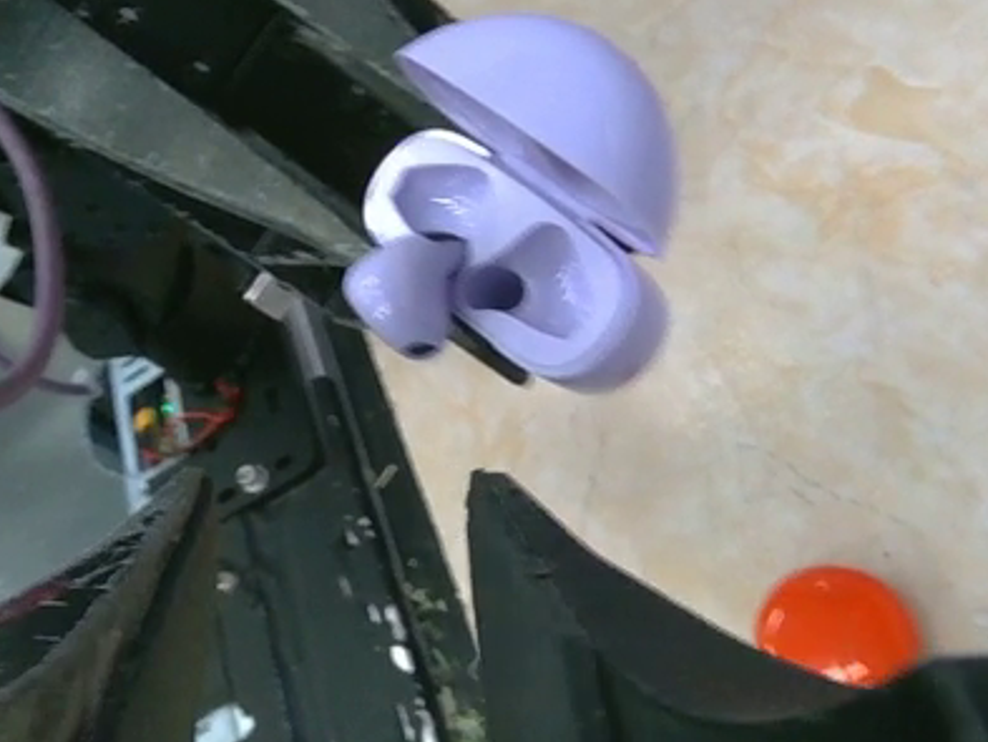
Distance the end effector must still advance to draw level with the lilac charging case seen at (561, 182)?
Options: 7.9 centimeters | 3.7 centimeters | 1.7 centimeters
1.7 centimeters
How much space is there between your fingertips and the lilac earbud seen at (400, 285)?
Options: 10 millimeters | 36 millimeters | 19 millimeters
36 millimeters
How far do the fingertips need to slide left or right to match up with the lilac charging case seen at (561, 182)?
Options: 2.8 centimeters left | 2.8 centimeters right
2.8 centimeters right
